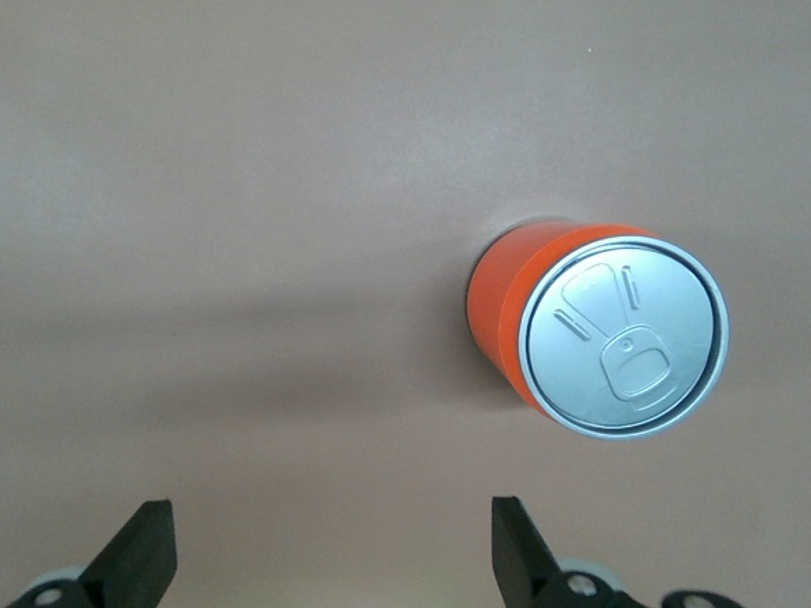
(1) How far are the gripper fingertips from the can, in cm?
Solution: Approx. 32.5 centimetres
